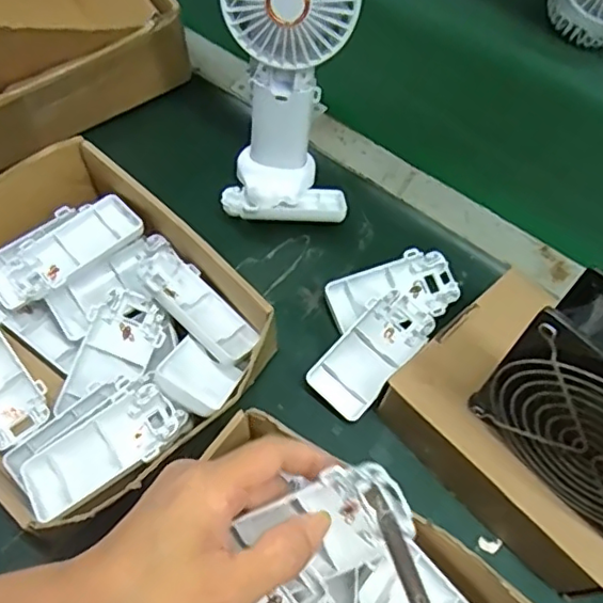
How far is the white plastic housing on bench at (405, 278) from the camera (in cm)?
45.9
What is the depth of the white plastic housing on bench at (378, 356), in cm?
43.5
